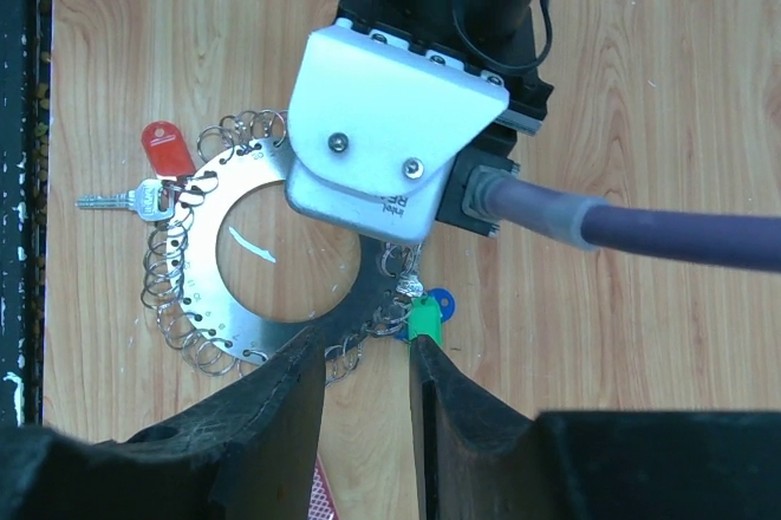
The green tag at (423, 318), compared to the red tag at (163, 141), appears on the right side in the image.
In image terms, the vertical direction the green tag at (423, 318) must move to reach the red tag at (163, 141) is up.
